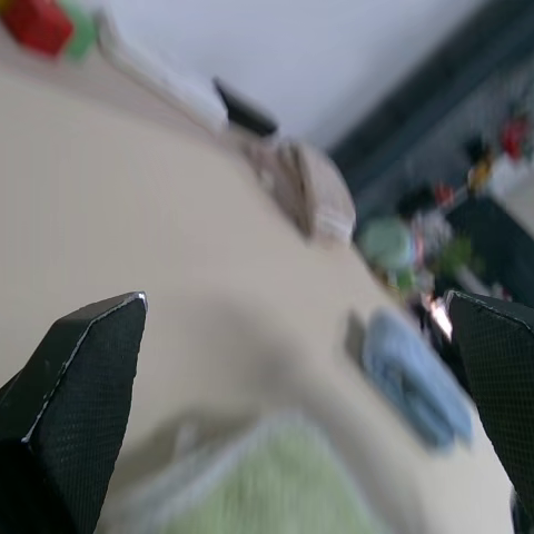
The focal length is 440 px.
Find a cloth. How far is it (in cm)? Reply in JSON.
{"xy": [404, 367], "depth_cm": 47.6}
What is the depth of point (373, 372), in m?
0.481
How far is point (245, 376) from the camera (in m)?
0.310
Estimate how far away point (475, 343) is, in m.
0.091
